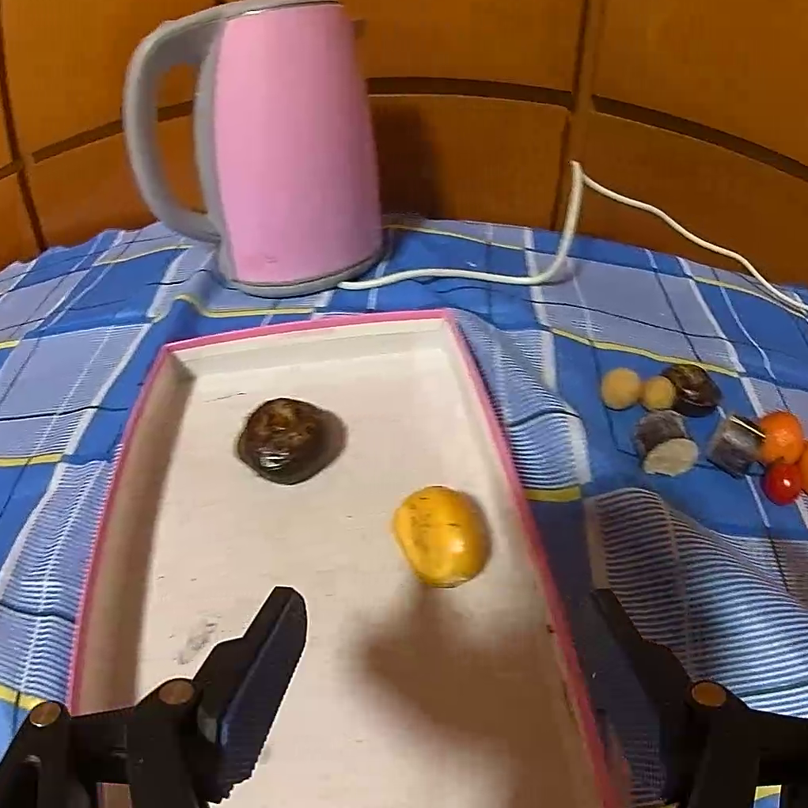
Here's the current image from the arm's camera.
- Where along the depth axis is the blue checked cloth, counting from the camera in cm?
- 19.1cm
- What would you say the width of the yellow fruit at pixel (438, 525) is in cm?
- 3.7cm
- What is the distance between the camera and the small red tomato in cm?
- 24.5cm
